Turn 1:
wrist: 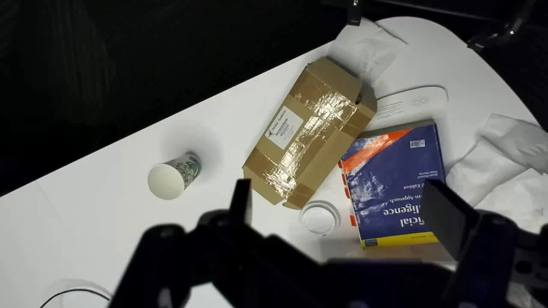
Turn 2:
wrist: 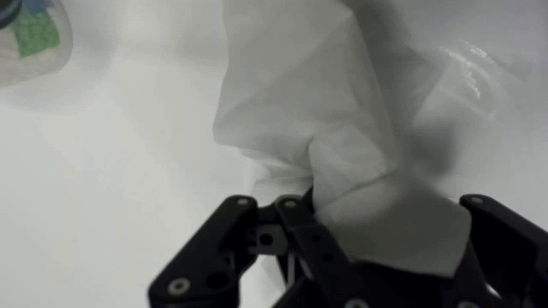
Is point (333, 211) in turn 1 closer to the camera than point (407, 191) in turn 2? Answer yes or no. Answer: No
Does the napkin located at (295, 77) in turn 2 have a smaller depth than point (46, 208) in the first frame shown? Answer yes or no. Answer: Yes
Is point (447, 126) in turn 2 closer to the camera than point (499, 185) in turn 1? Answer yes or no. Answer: Yes
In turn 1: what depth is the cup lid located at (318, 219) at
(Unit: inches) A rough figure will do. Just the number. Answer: 28
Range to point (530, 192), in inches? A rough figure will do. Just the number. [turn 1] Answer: 21
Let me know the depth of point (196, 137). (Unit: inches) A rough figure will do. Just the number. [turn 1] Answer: 29
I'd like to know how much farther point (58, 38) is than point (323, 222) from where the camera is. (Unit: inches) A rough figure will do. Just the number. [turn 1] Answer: 37
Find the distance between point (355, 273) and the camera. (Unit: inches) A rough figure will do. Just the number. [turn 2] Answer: 3
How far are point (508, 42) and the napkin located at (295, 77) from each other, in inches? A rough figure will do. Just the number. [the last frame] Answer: 4
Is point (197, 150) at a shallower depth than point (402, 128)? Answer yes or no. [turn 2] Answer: No
